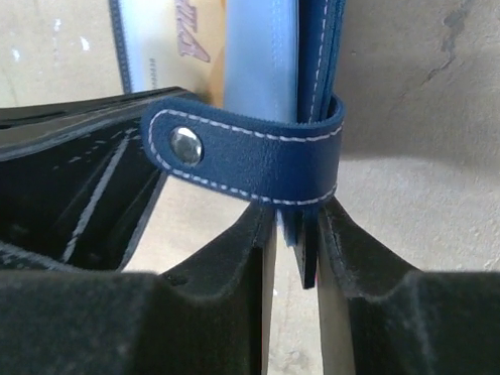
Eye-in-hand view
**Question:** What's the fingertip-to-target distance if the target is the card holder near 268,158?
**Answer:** 5.4 centimeters

